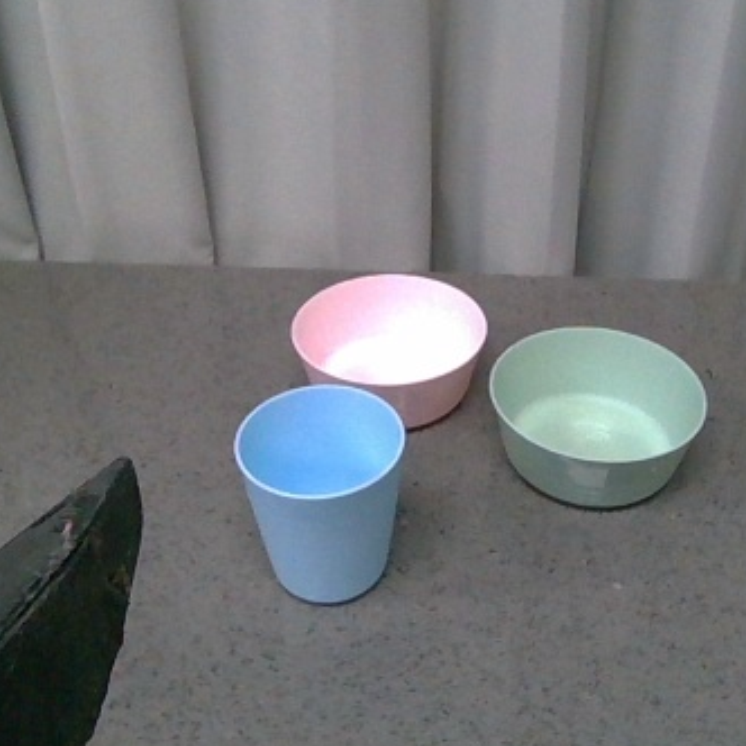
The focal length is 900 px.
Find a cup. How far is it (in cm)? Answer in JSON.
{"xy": [317, 450], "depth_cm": 45.1}
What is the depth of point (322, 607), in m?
0.43
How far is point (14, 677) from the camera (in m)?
0.07
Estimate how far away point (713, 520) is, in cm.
47.5
